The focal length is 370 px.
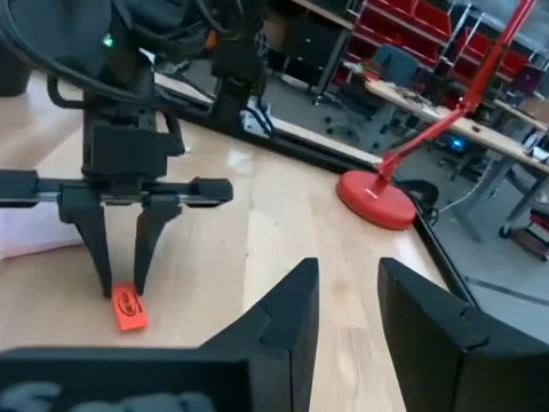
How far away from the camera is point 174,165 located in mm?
514

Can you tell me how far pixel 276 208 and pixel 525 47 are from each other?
5.30 metres

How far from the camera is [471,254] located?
262.9 centimetres

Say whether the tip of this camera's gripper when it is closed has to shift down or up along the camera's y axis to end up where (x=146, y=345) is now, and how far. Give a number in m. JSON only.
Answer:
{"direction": "down", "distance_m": 0.087}

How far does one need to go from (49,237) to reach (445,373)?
1.130 feet

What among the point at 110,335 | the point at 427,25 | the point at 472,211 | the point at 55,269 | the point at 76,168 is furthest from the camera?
the point at 427,25

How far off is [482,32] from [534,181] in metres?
1.98

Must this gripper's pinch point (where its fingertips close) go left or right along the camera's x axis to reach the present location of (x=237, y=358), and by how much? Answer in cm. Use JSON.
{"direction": "left", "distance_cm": 2.5}

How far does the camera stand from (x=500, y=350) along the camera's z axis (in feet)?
0.17

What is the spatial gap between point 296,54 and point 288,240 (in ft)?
12.93

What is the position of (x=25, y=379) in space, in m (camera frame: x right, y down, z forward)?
(-0.024, 0.017, 0.038)

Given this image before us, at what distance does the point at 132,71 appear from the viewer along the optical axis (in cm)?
29.0

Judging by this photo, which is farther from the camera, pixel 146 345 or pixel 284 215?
pixel 284 215

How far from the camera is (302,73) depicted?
4096 mm

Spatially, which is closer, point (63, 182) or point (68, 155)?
point (63, 182)

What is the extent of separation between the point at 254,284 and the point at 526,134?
385.5 cm

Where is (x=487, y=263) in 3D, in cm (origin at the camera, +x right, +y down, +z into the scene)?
(159.5, 43.2, 261.0)

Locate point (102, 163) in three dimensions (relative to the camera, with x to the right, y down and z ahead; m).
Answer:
(-0.122, -0.031, 0.277)

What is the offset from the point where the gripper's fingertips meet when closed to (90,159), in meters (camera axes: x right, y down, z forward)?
(-0.155, -0.053, 0.177)

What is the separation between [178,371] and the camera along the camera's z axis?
3.6 centimetres

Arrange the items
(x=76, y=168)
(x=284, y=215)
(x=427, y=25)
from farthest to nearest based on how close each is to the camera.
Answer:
(x=427, y=25)
(x=284, y=215)
(x=76, y=168)

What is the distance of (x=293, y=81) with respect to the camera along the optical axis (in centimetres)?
424.8

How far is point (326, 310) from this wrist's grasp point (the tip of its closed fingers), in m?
0.30

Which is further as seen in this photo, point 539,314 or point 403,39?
point 403,39

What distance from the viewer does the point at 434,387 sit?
2.59 inches

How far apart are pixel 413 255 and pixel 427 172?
11.418ft

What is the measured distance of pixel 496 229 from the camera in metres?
3.25
